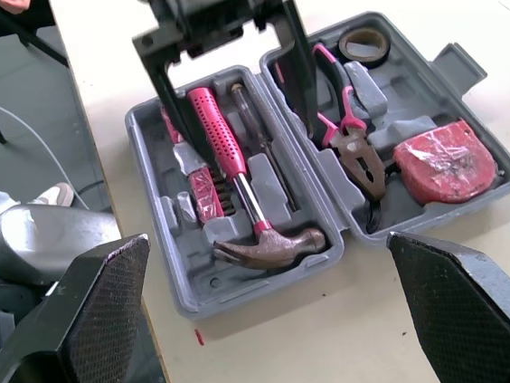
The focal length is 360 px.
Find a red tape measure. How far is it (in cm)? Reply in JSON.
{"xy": [443, 162], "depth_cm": 24.0}
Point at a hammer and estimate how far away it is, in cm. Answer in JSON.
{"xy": [239, 185], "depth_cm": 27.1}
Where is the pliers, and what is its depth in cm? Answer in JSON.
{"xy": [351, 136], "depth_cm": 27.0}
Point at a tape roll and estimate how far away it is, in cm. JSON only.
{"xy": [364, 42], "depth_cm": 31.6}
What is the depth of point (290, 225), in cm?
25.2
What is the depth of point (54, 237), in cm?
40.1
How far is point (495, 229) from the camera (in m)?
0.238
